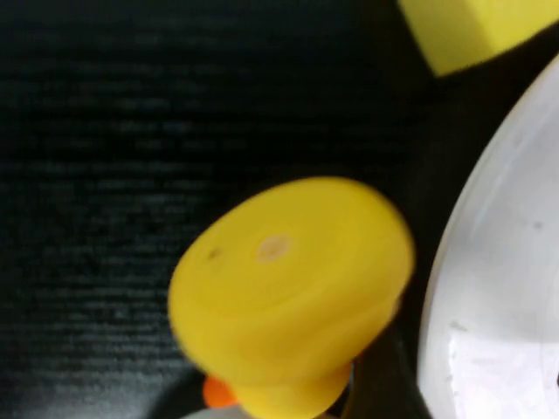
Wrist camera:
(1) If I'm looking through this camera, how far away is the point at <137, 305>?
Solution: Approximately 13.5cm
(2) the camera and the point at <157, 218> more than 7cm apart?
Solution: Yes
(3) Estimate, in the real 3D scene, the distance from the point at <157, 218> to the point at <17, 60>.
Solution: Approximately 5.0cm
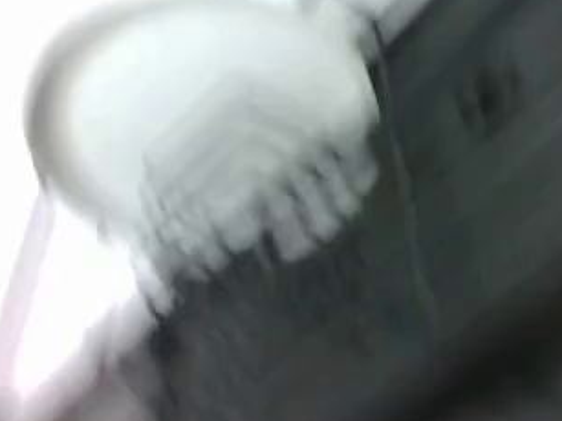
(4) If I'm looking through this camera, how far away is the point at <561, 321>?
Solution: Approximately 43.3cm
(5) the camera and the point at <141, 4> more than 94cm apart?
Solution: No
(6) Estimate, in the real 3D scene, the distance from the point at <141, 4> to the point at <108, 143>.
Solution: Approximately 8.6cm
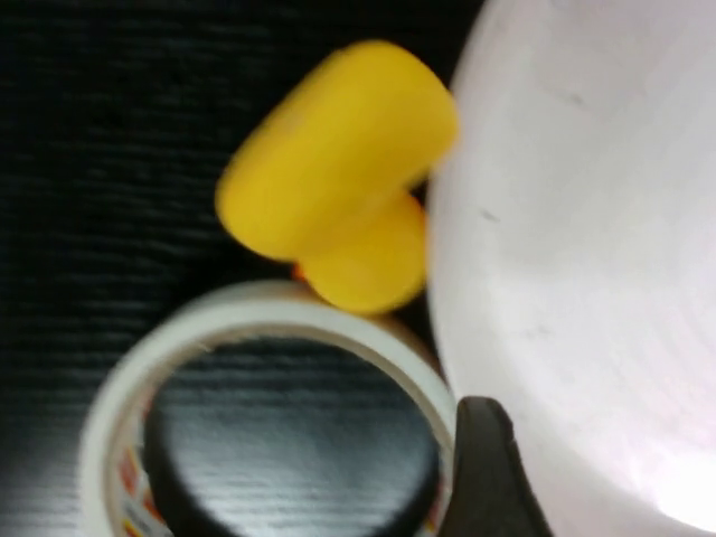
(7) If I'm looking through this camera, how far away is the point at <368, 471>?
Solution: Approximately 17.9cm
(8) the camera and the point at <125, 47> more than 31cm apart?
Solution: No
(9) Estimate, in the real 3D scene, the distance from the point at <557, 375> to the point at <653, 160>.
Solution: Approximately 5.5cm
